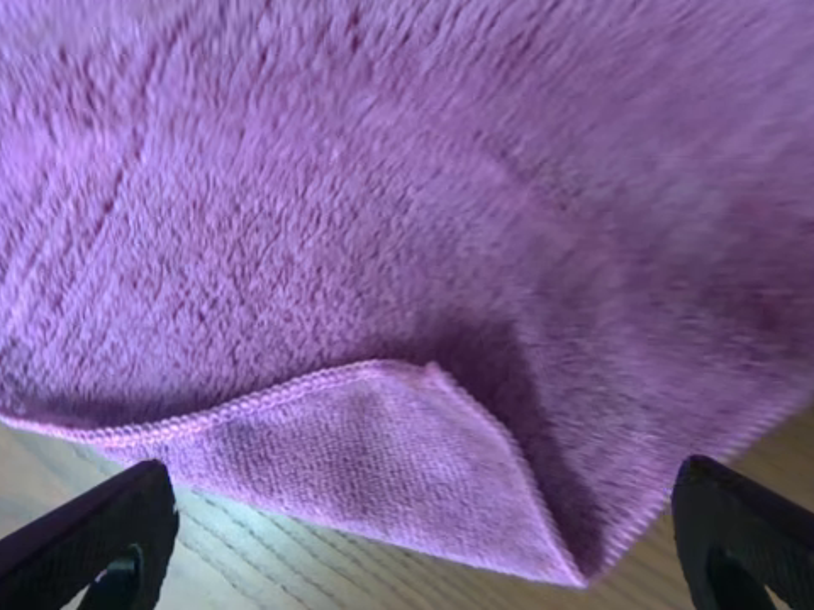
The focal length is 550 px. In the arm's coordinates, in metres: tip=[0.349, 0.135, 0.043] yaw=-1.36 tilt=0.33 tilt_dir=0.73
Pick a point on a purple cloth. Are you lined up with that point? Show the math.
Purple cloth: at (416, 261)
Where the gripper would land: (447, 408)
Gap right in the picture ≈ -0.008 m
Gap up in the picture ≈ 0.039 m
Picture right, in the arm's axes = (cos(yaw), sin(yaw)) = (cos(-1.36), sin(-1.36)) = (0.209, -0.978)
Picture up, in the arm's axes = (-sin(yaw), cos(yaw)) = (0.978, 0.209)
Move = gap right × picture right + gap up × picture up = -0.008 × (0.209, -0.978) + 0.039 × (0.978, 0.209) = (0.036, 0.016) m
Target = tip + move = (0.349, 0.135) + (0.036, 0.016) = (0.385, 0.151) m
Length of the move = √(0.036² + 0.016²) = 0.039 m
Lined up (within 0.02 m)? 0.039 ≥ 0.02, so no
